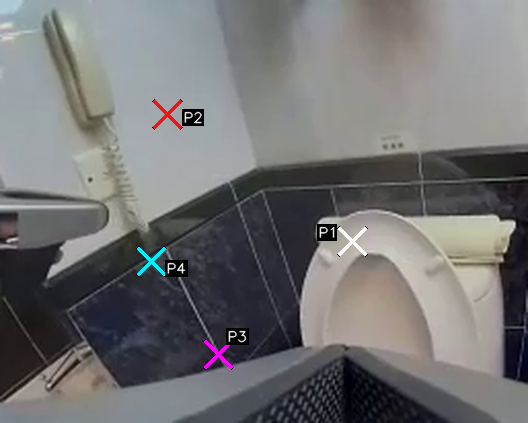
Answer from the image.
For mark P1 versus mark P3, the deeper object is mark P3.
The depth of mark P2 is 682 millimeters.
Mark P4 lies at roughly 661 millimeters from the camera.
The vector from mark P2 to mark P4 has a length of 317 millimeters.
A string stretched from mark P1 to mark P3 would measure 483 millimeters.
